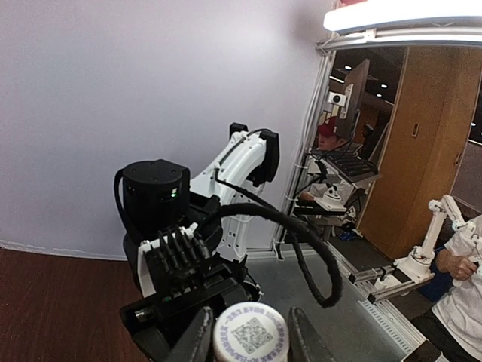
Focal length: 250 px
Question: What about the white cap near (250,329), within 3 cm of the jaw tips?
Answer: Yes

